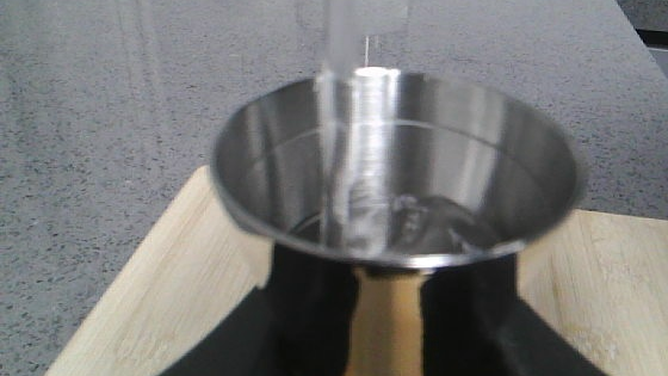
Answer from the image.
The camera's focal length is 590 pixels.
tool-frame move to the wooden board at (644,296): 0.111 m to the right; 0.086 m down; 0.107 m forward.
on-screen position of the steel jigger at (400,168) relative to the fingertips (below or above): Above.
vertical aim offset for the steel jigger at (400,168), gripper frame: 0.030 m up.
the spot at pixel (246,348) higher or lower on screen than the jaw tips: Lower.
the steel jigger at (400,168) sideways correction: 0.003 m to the right.
